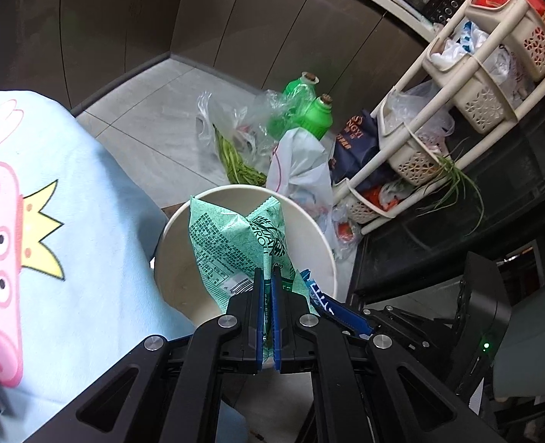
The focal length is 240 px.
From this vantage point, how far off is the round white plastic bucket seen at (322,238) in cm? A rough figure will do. 28 cm
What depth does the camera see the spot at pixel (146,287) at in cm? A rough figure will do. 10 cm
